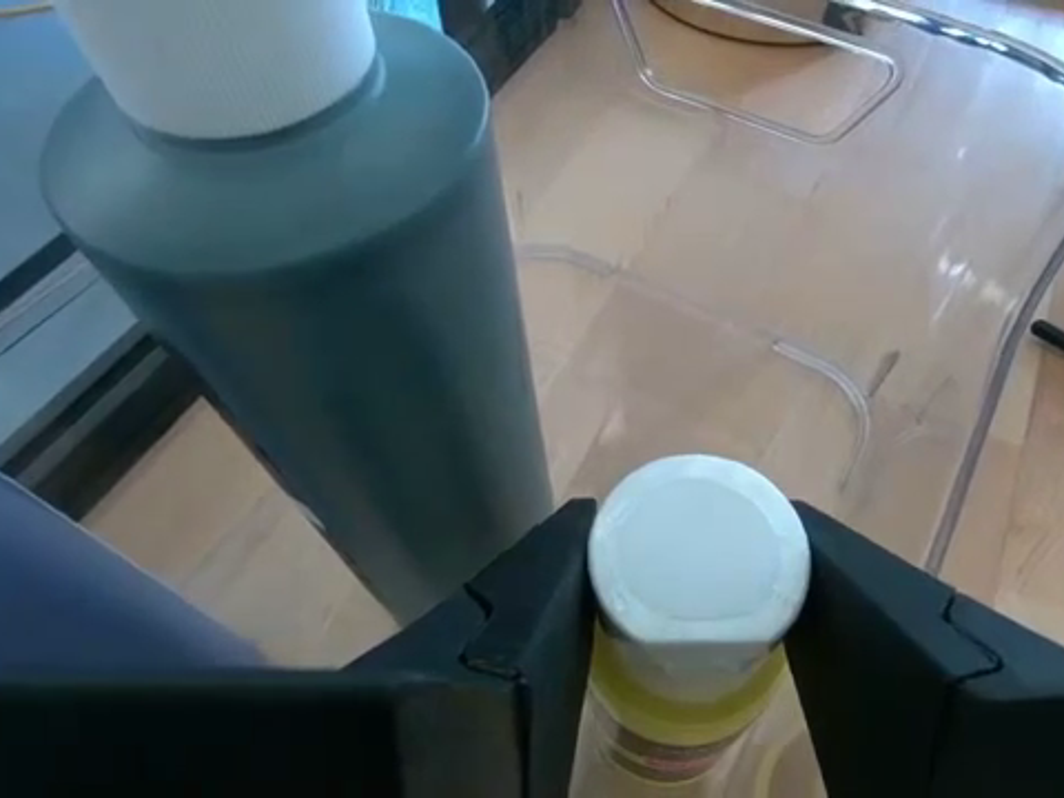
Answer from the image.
1. Could you tell me whether the white cap seen at (701, 555) would fit into a gap 5 cm wide?
(A) No (B) Yes
(B)
2. How far back from the lens is the tall grey-blue bottle?
(A) 3.6 cm (B) 7.0 cm
(B)
3. How far away does the white cap seen at (701, 555) sit from the point where this was shot?
(A) 3.3 cm (B) 13.2 cm (C) 5.3 cm (D) 8.4 cm
(D)
